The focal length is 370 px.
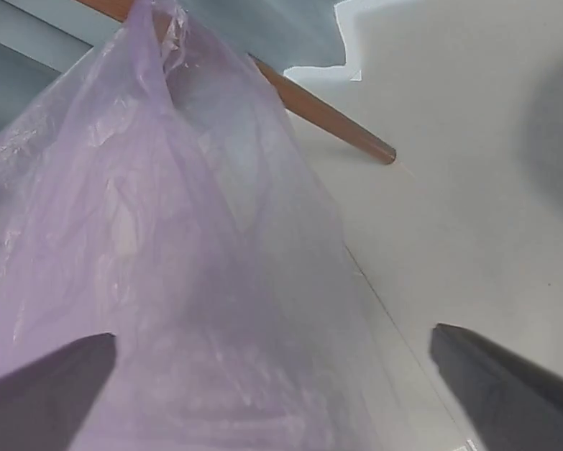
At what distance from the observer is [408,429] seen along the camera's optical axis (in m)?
0.476

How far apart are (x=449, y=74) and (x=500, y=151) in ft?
0.481

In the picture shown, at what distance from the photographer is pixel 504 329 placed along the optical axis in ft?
1.400

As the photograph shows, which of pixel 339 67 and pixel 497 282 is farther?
pixel 339 67

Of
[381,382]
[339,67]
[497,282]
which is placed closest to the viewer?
[497,282]

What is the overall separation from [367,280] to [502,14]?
452mm

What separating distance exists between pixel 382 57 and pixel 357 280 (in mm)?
370

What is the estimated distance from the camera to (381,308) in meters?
0.530

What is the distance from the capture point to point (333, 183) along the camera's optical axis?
0.608 metres

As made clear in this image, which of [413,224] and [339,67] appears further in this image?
[339,67]

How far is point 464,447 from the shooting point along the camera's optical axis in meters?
0.429

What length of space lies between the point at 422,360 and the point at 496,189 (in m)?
0.247

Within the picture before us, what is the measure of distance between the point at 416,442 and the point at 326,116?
439 mm

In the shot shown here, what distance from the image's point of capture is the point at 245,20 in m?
0.509

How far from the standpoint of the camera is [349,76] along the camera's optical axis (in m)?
0.620

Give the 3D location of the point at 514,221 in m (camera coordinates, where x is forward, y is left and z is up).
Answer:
(0.436, -0.296, -0.005)

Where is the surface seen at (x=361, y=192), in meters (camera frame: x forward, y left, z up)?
(0.576, -0.124, 0.049)

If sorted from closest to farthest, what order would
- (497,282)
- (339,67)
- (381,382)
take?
(497,282), (381,382), (339,67)

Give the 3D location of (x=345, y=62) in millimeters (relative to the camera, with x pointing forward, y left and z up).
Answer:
(598, -113, 277)

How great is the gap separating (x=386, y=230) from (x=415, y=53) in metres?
0.290

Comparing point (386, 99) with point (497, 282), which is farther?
point (386, 99)

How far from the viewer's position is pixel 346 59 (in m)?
0.596

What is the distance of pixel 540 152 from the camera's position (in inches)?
16.63
